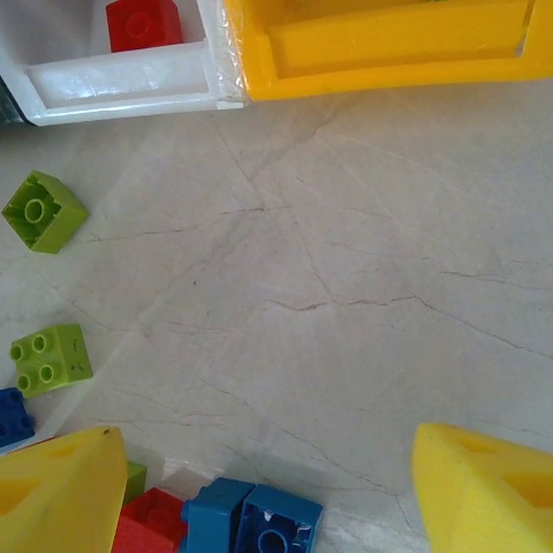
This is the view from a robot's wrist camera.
**Question:** In the image seen by the wrist camera, must the arm shift upward or downward to aim at the blue brick at (271, 525)?
Options: down | up
**Answer:** down

**Question:** please estimate depth for the blue brick at (271, 525)
Options: 16.1 in | 7.5 in
**Answer:** 7.5 in

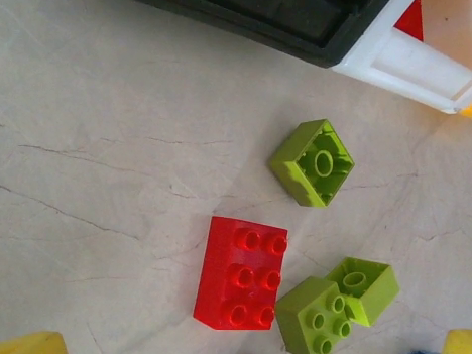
**Question:** In the image seen by the wrist camera, must the arm shift upward or downward to aim at the white bin at (407, 60)?
Options: down | up
**Answer:** up

**Question:** please estimate depth for the white bin at (407, 60)
Options: 8.0 in | 4.3 in | 14.8 in
**Answer:** 8.0 in

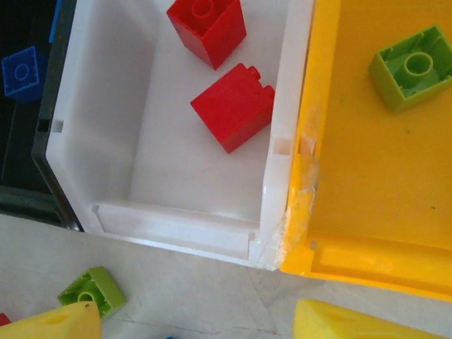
**Question:** In the image seen by the wrist camera, must the arm shift upward or downward to aim at the blue brick at (22, 71)?
Options: up | down
**Answer:** up

**Question:** please estimate depth for the white bin at (170, 223)
Options: 7.1 in | 15.1 in
**Answer:** 7.1 in

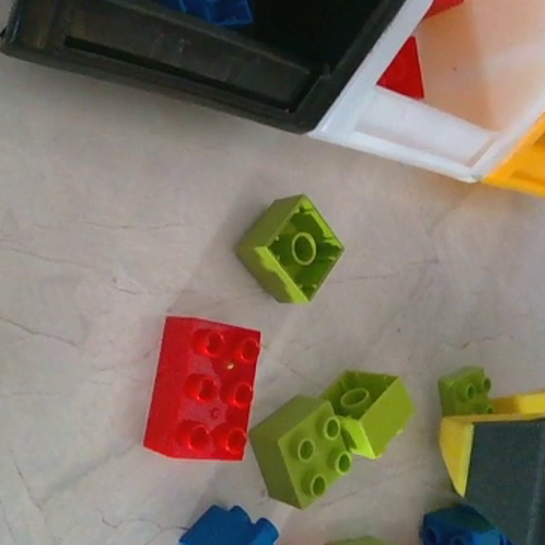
**Question:** please estimate depth for the red brick at (203, 387)
Options: 8.2 in | 23.9 in | 14.0 in | 4.8 in
**Answer:** 8.2 in

